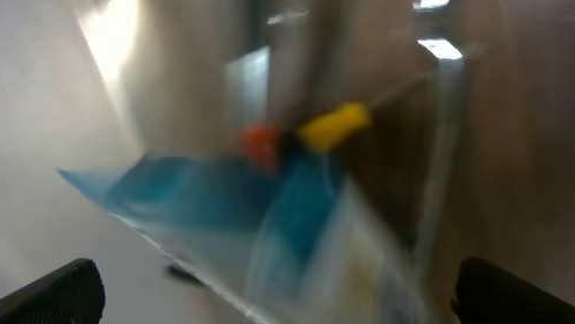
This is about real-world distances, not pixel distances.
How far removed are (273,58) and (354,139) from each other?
1.87 inches

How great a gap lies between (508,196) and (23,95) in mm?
217

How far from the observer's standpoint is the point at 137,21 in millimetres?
150

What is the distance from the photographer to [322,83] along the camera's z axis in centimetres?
15.3

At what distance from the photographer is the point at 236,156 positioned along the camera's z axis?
0.535ft

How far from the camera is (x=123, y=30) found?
15.1cm

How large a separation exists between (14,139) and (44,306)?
0.129 m

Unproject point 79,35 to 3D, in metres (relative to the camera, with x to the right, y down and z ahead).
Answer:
(-0.088, -0.053, 0.153)

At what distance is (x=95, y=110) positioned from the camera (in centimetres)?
16.3

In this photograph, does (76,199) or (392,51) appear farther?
(76,199)

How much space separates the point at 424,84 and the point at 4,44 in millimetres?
179

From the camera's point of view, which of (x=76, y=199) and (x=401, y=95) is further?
(x=76, y=199)

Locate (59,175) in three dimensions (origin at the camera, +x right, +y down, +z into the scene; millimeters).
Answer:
(-108, 7, 173)

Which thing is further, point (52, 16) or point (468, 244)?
point (468, 244)

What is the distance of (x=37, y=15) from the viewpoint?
15.2 centimetres

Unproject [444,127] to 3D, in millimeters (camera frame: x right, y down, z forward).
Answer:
(64, -14, 156)

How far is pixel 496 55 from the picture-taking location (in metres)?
0.146

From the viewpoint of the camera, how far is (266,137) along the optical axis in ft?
0.521

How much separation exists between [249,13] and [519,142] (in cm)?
12.1

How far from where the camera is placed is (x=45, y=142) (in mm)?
169

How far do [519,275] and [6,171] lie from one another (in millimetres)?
244
